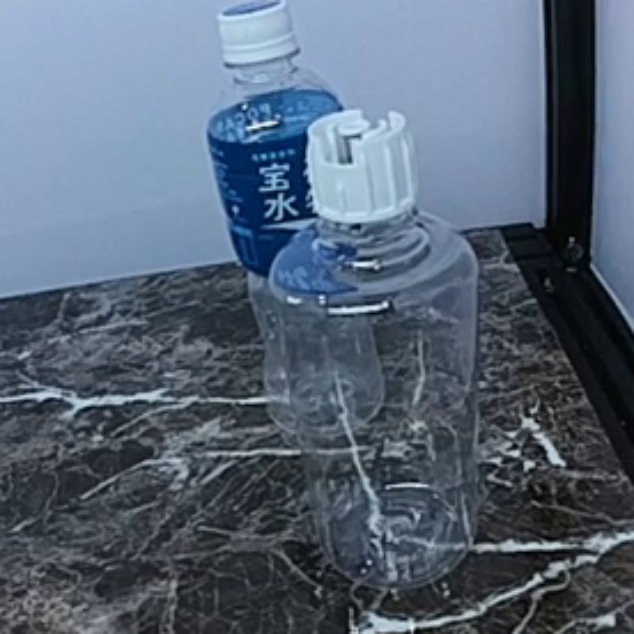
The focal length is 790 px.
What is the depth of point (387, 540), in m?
0.295
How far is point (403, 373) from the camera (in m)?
0.253
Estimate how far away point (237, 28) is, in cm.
30.1
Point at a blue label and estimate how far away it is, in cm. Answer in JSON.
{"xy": [258, 138], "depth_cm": 31.3}
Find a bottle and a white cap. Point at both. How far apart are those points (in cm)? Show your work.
Bottle: at (375, 288), depth ≈ 24.1 cm
White cap: at (359, 161), depth ≈ 22.7 cm
Gap across the image ≈ 3.7 cm
Depth gap = 24.1 - 22.7 = 1.4 cm
Straight-line distance = √(gap across the image² + depth gap²) = √(3.7² + 1.4²) = 4.0 cm
